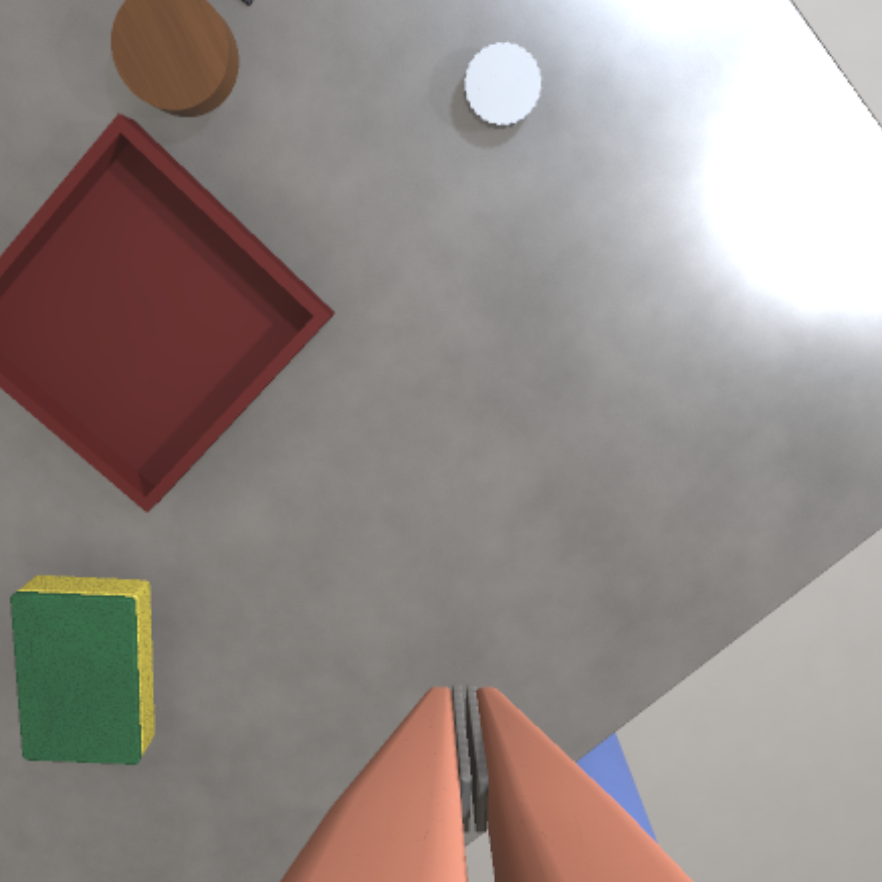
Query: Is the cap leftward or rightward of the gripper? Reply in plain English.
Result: In the photo, the cap is found to the right of the gripper.
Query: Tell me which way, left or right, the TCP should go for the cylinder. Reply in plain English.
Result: To reach the cylinder, the hand has to go left.
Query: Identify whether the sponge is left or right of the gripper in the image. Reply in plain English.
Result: For alignment with the sponge, the direction of travel is left.
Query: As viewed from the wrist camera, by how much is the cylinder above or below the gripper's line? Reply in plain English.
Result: Looking through the wrist camera, the vertical separation between the gripper's forward line and the cylinder is 0.199 metres up.
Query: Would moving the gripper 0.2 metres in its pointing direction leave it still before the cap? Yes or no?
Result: Yes
